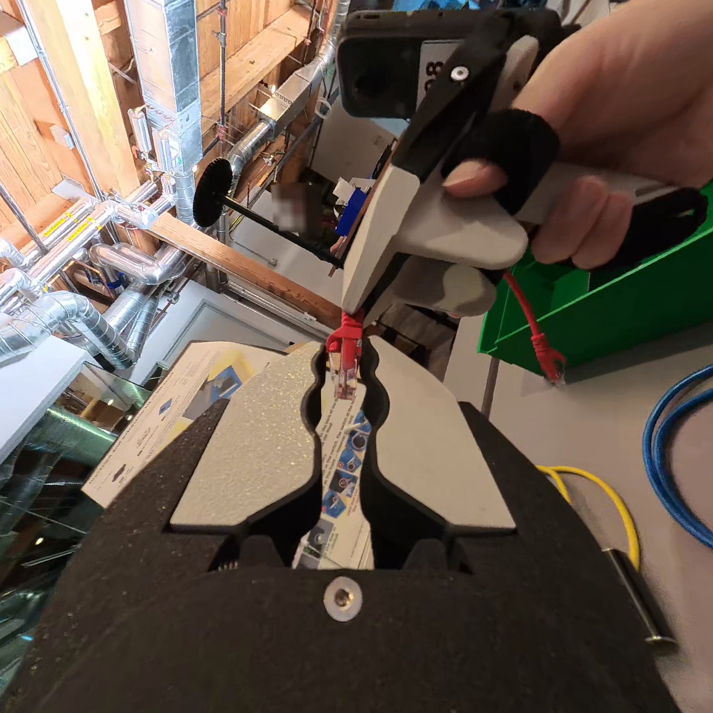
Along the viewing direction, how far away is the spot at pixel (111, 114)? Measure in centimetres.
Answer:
I'd say 227.6 centimetres.
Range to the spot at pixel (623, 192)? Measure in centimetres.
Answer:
I'd say 14.0 centimetres.
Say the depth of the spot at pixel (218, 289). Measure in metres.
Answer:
4.709 metres from the camera.
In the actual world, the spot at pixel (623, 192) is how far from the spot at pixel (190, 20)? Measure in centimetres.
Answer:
The distance is about 314.5 centimetres.
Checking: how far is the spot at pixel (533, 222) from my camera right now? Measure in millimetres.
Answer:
Looks like 157 millimetres.
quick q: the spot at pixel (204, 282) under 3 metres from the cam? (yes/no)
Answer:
No
